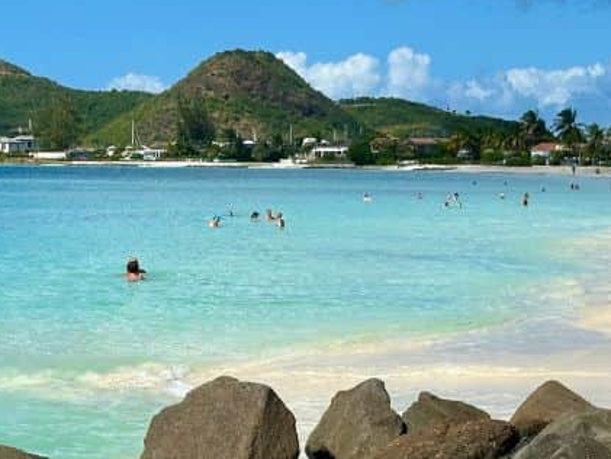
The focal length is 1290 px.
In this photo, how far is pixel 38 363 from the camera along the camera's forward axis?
20064 mm

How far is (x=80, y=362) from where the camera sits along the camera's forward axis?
66.4ft

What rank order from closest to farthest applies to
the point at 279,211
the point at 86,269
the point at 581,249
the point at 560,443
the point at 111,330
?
1. the point at 560,443
2. the point at 111,330
3. the point at 86,269
4. the point at 581,249
5. the point at 279,211

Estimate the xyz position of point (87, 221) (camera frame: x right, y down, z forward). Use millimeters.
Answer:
(-11078, -389, 65238)

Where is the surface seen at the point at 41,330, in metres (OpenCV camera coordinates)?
(-4.97, 1.92, 24.04)

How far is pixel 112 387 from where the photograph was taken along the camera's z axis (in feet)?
58.8

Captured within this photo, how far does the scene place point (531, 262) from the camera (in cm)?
4049

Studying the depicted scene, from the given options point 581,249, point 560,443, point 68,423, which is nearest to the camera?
point 560,443

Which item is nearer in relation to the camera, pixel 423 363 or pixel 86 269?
pixel 423 363

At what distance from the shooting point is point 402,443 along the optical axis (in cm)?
956

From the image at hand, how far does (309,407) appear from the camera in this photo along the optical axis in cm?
1607

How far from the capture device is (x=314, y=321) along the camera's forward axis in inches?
1011

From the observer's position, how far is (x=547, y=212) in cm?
7458

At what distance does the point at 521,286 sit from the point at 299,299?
6.32 m

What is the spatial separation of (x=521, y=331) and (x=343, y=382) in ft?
22.5

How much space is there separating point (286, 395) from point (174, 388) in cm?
176

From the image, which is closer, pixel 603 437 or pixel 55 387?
pixel 603 437

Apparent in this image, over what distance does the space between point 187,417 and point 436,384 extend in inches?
346

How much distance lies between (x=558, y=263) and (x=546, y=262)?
587 mm

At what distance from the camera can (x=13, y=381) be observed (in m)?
18.4

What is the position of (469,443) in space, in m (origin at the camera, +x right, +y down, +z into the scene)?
(1.14, 1.51, 9.40)

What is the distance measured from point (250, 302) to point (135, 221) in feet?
122

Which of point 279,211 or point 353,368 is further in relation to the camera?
point 279,211
